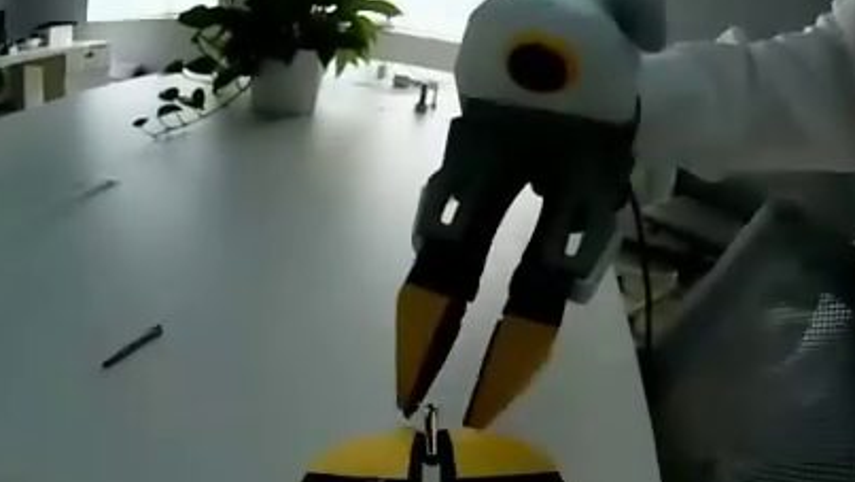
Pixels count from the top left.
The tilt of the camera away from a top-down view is 63°.
